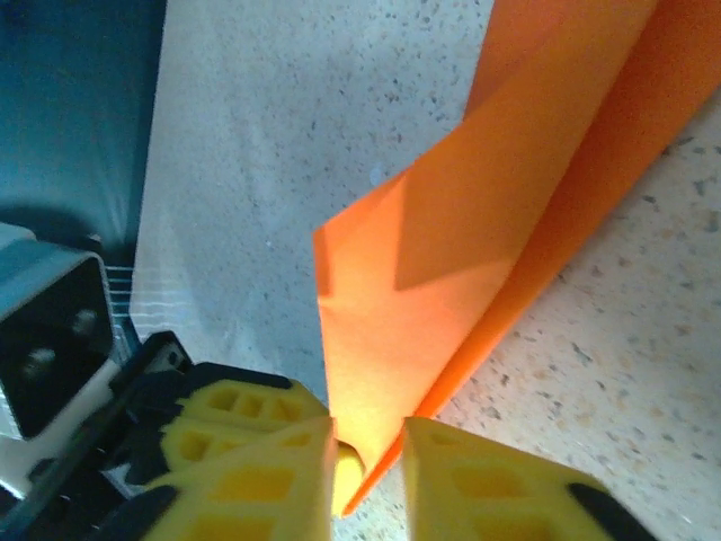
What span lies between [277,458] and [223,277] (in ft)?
0.904

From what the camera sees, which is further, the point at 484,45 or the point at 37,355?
the point at 484,45

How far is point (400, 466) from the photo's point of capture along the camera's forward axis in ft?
0.567

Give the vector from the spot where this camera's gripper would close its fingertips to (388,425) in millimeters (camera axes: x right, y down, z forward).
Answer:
(6, 11, 40)

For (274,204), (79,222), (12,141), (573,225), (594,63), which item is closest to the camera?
(594,63)

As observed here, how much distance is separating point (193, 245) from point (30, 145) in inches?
12.13

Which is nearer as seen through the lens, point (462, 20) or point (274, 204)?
point (462, 20)

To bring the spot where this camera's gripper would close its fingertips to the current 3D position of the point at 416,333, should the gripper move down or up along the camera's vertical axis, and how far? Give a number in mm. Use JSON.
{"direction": "up", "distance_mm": 19}

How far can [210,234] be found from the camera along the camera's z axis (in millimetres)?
357

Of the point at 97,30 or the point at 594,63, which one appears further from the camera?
the point at 97,30

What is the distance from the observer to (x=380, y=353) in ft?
0.390

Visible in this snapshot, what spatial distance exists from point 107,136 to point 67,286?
0.530 m

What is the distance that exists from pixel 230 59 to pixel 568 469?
0.359 meters

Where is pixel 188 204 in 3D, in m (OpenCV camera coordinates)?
(-0.161, -0.066, 0.408)

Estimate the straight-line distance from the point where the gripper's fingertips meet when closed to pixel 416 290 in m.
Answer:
0.037

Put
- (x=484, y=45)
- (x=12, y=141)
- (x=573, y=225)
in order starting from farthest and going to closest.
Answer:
(x=12, y=141)
(x=484, y=45)
(x=573, y=225)

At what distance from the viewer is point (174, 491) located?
62mm

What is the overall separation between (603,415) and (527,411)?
0.022m

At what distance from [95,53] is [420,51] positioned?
0.522 m

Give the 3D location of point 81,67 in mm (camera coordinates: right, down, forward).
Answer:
(-335, -248, 520)

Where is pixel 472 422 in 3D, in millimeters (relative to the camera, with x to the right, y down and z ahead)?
(37, 49, 147)

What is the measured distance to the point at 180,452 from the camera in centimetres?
13.5

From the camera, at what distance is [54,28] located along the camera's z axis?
0.497 m

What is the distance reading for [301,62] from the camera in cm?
24.8

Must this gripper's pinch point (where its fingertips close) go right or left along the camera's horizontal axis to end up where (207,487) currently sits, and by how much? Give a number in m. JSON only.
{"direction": "left", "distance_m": 0.024}

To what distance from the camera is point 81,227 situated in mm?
581

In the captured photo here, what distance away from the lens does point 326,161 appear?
0.733 feet
